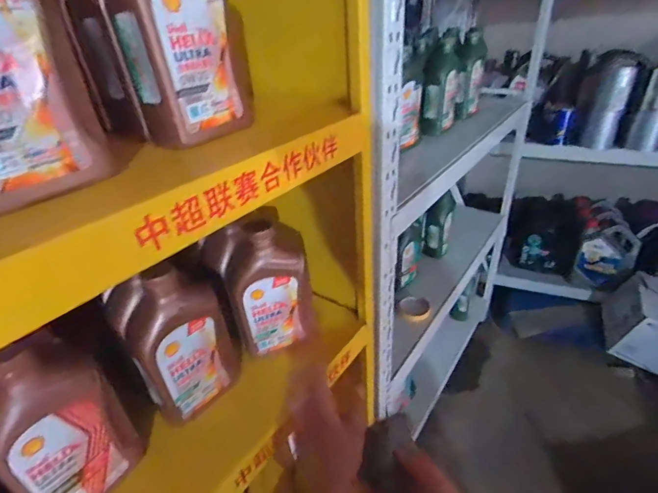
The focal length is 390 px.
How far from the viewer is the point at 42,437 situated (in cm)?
37.8

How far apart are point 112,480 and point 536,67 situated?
60.33 inches

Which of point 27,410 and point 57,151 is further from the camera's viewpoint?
point 27,410

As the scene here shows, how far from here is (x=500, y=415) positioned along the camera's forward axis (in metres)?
1.404

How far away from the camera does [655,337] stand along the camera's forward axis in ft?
4.673

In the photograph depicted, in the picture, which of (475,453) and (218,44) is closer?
(218,44)

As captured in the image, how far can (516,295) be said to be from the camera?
179.1 cm

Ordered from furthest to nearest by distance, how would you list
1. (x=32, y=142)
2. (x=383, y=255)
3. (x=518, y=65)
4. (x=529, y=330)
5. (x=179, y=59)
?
(x=529, y=330) → (x=518, y=65) → (x=383, y=255) → (x=179, y=59) → (x=32, y=142)

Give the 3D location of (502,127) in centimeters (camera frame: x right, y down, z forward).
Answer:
(67.1, -45.9, 149.0)

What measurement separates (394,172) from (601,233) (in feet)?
4.900

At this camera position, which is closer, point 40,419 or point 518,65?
point 40,419

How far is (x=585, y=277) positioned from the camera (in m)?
1.769

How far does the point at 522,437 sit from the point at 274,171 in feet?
4.811

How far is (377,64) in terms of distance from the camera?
482 mm

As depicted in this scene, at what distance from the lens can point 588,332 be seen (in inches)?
67.99

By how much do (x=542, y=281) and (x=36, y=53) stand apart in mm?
2000

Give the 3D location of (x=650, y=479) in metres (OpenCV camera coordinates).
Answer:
(1.054, 0.763, 1.267)

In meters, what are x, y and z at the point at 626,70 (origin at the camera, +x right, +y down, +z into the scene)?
(1.020, -0.602, 1.322)

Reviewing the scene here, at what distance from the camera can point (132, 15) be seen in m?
0.339

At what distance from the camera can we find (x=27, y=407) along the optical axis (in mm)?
373

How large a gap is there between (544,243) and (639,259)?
364mm

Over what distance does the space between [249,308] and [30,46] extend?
1.240 feet

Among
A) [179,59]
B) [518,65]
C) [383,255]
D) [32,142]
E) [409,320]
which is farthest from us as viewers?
[518,65]
